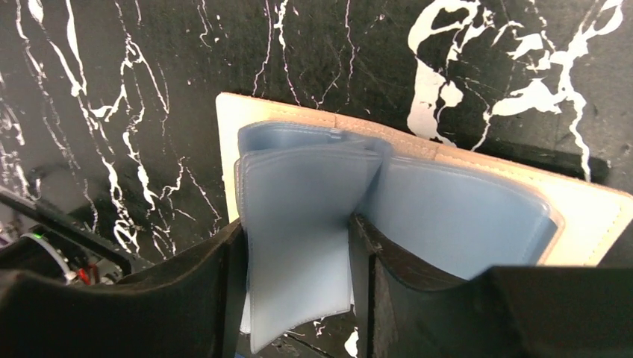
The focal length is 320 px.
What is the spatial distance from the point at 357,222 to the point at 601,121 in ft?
0.28

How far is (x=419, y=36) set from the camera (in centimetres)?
10.9

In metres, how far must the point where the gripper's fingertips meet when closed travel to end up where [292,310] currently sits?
0.04

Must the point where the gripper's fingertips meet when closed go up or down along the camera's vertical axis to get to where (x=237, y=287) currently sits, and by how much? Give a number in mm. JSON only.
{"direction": "down", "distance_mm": 19}

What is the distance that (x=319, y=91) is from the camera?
0.13 m

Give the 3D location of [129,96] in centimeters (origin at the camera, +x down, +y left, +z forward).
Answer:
(-4.9, 10.7, 18.3)

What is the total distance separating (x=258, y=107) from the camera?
147mm

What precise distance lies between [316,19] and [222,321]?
10.8 centimetres

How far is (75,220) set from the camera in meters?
0.29

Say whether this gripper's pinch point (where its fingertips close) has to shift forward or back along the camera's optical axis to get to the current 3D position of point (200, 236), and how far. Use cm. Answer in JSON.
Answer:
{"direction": "forward", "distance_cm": 6.9}

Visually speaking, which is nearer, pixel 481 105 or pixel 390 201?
pixel 481 105

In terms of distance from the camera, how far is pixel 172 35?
151 millimetres

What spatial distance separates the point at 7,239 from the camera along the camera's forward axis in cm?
37.1

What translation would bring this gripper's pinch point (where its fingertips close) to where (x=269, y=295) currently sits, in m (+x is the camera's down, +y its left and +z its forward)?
(0.032, 0.013, -0.008)

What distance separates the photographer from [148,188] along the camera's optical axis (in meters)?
0.22

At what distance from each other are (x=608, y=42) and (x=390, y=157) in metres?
0.07

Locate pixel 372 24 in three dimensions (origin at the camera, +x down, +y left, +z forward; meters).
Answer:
(-0.055, -0.020, 0.113)

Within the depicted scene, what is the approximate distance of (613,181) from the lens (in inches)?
4.12

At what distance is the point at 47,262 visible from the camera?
0.980 feet

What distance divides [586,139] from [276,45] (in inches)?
4.51

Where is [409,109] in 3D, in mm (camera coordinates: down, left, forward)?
(-27, -35, 121)

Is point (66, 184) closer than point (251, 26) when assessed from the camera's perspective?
No

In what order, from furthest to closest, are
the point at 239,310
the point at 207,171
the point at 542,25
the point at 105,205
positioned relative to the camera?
the point at 105,205 → the point at 207,171 → the point at 239,310 → the point at 542,25

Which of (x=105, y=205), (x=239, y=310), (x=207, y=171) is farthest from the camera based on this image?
(x=105, y=205)

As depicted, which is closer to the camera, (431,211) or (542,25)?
(542,25)

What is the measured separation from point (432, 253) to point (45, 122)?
0.906ft

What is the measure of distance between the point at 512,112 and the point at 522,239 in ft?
0.16
